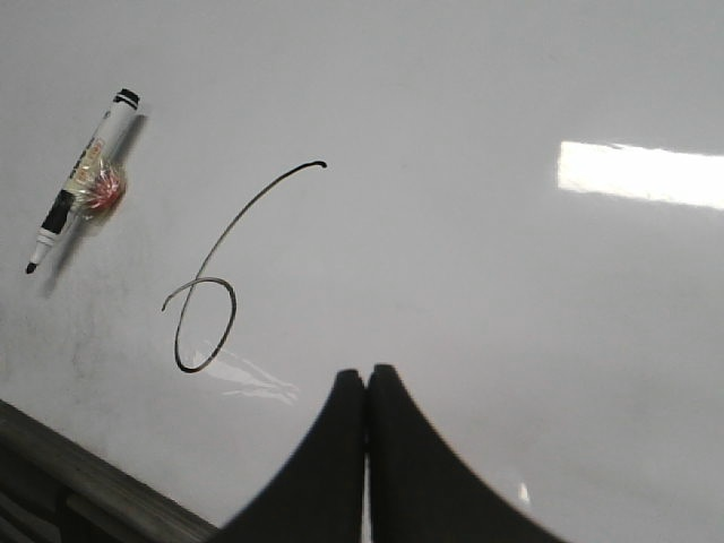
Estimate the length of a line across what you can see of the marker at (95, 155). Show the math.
True span: about 14.1 cm
Endpoints: (27, 273), (133, 92)
Span in the image = sqrt((133 - 27)^2 + (273 - 92)^2) = 210 px
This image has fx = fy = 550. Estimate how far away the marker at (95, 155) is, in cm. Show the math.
Distance = focal length * true span / span in the image = 550 * 14.1 / 210 = 36.9 cm
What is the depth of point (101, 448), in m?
0.322
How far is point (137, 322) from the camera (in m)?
0.343
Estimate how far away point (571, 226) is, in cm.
25.4
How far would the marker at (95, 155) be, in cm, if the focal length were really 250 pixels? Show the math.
Distance = focal length * true span / span in the image = 250 * 14.1 / 210 = 16.8 cm
